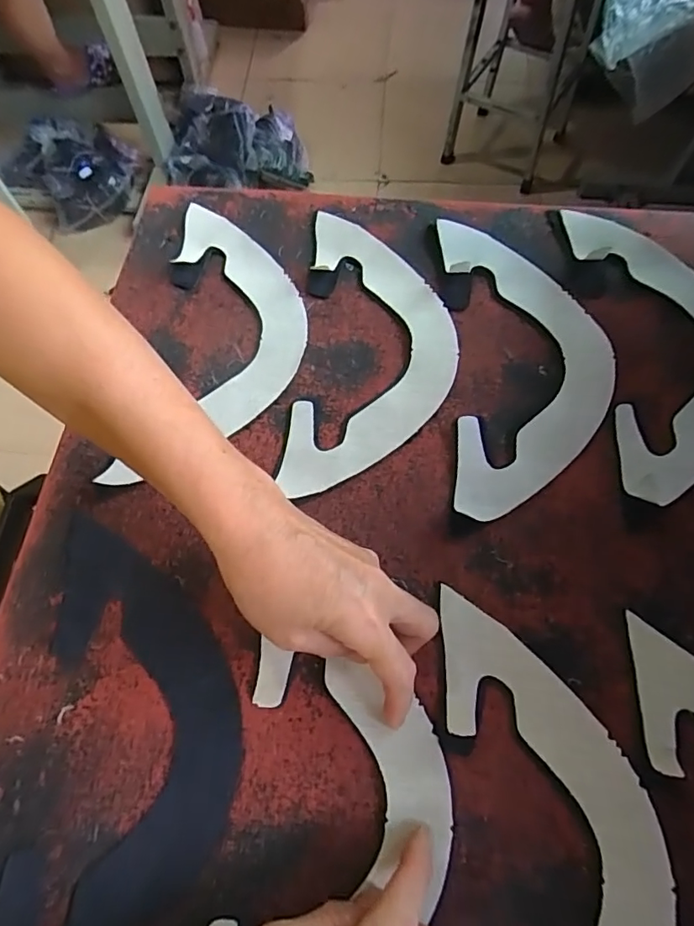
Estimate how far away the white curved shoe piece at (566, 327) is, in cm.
37.6
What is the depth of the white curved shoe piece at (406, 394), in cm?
38.4
